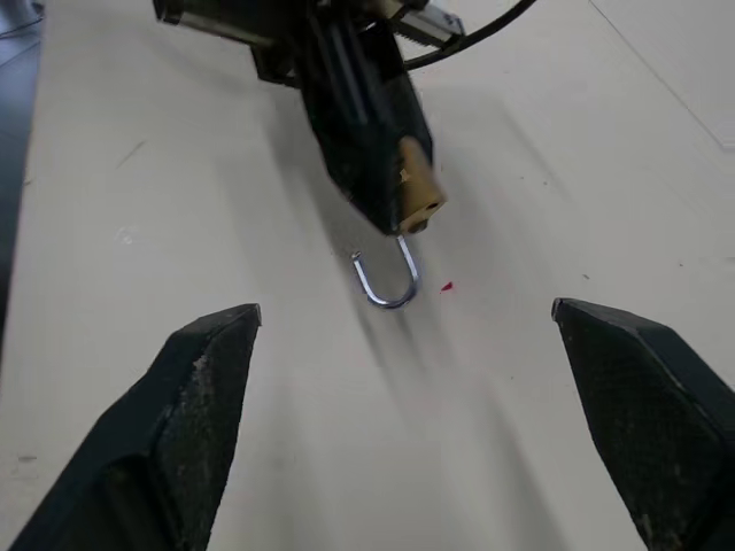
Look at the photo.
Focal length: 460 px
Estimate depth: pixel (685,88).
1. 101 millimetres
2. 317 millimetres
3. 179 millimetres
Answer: 2
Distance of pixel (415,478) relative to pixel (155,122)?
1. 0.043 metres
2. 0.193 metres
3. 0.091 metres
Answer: 2
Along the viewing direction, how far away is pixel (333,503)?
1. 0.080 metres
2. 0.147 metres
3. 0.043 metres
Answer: 2
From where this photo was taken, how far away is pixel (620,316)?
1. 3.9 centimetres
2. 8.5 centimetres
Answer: 2
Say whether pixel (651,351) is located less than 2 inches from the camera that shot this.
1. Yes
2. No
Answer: 2
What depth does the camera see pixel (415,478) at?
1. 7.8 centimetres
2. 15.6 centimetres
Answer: 2
